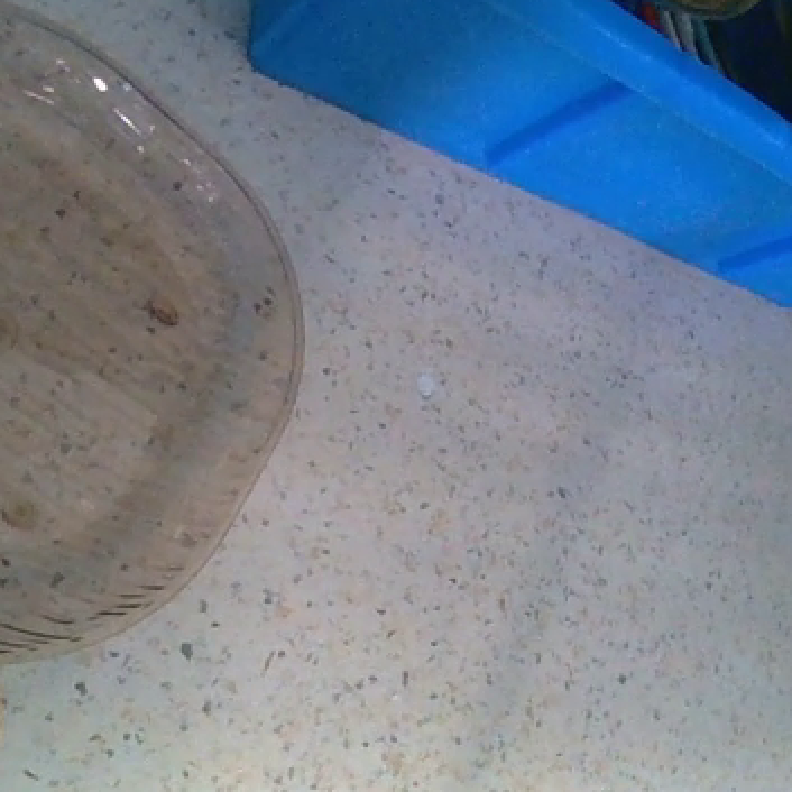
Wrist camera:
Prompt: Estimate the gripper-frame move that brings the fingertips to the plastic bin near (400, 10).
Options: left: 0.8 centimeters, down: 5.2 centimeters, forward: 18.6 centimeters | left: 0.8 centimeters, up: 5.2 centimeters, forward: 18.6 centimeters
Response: left: 0.8 centimeters, up: 5.2 centimeters, forward: 18.6 centimeters

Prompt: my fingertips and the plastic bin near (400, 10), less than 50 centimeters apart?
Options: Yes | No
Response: Yes

